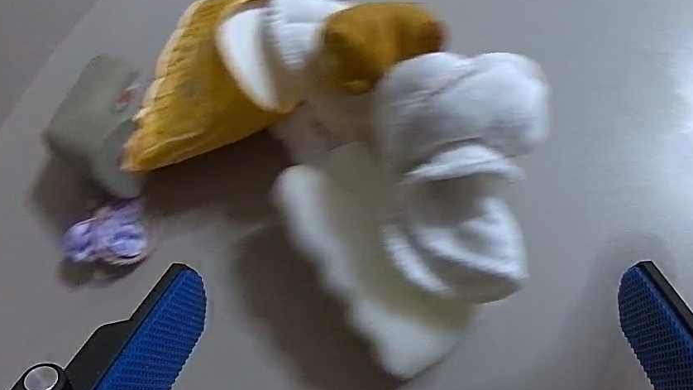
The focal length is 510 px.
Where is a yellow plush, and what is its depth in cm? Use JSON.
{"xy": [364, 38], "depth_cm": 17.2}
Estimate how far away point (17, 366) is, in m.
0.168
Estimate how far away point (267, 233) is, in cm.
20.6
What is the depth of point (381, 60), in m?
0.174
